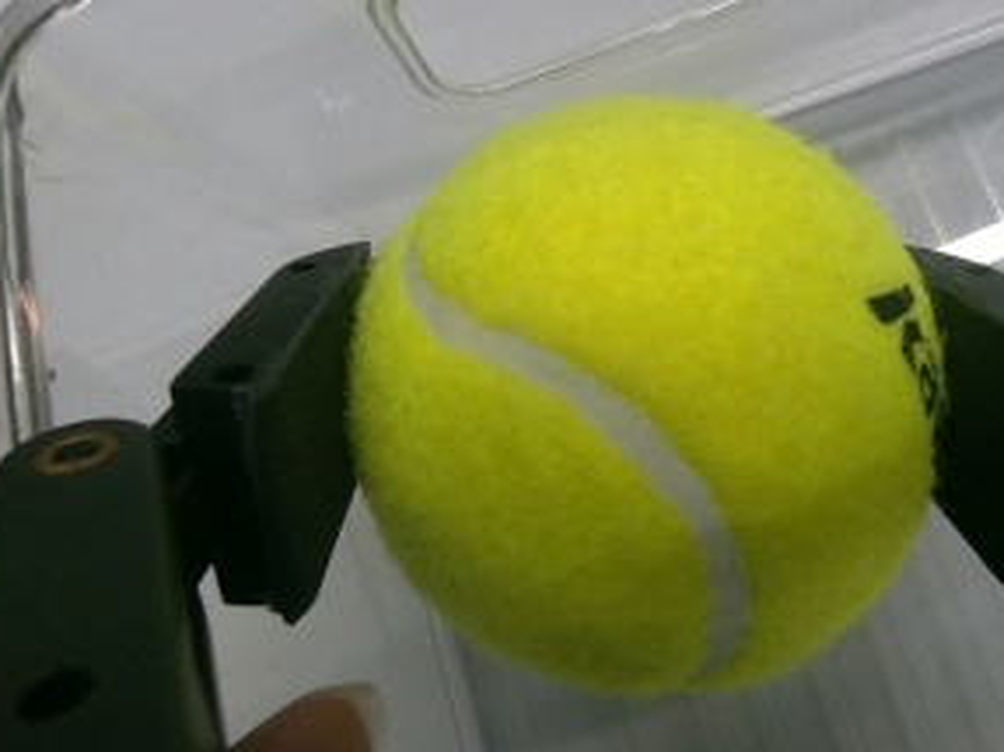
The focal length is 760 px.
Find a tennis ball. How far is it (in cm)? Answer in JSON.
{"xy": [645, 372], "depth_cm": 7.1}
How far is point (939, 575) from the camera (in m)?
0.112
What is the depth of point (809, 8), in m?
0.134
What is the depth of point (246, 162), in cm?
15.4
